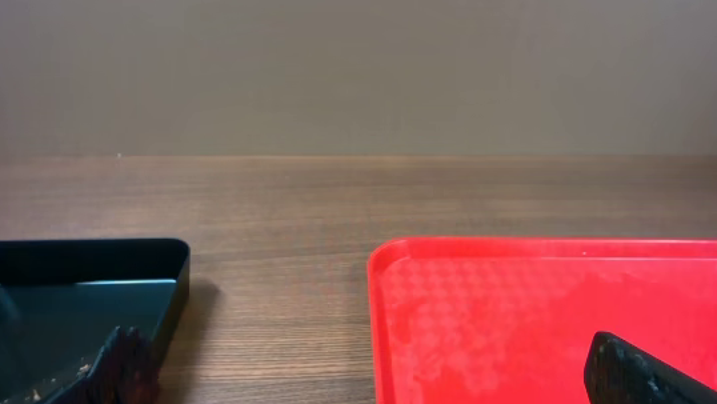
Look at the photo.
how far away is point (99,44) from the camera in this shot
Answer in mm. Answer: 526 mm
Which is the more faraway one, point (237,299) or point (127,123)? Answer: point (127,123)
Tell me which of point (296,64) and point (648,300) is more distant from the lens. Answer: point (296,64)
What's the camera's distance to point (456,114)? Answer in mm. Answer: 600 mm
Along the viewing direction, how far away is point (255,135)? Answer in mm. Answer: 595 mm
